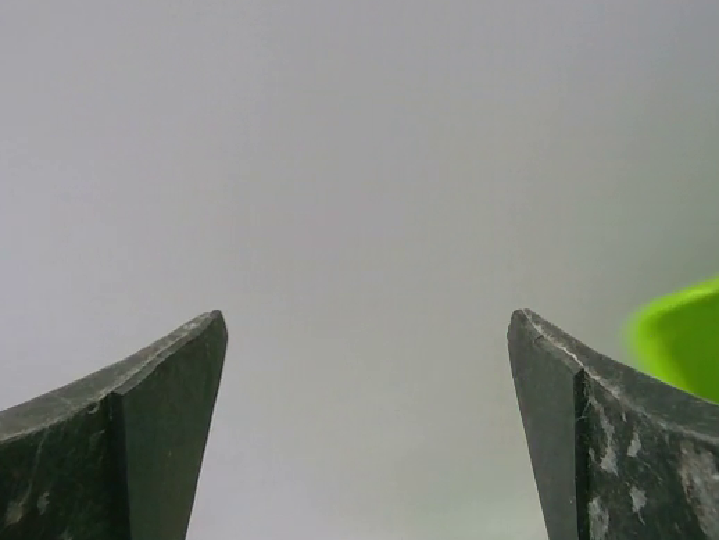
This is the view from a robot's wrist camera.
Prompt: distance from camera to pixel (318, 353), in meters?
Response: 0.623

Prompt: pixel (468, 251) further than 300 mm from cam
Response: yes

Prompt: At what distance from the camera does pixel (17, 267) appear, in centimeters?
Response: 62.2

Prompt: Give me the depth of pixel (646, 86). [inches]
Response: 17.6

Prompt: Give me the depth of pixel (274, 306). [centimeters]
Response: 60.2

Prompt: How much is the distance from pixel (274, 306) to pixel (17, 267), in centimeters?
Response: 29.3

